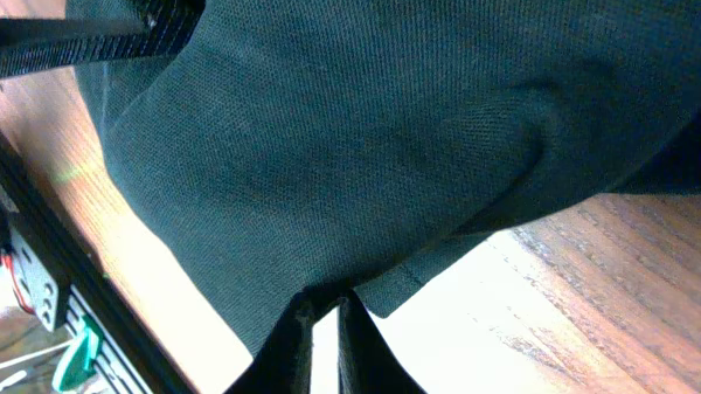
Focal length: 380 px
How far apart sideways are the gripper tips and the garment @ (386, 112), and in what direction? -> Approximately 1.7cm to the right.
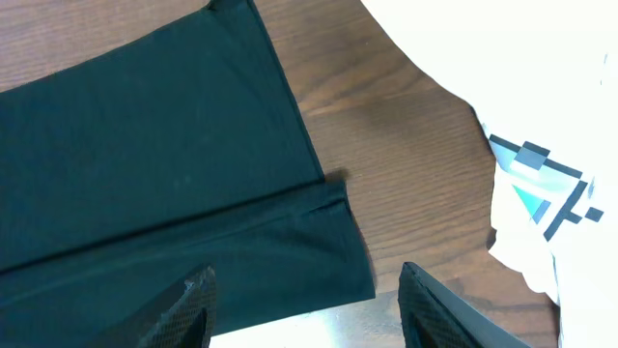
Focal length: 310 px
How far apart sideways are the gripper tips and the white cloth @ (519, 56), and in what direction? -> Approximately 17.4cm to the right.
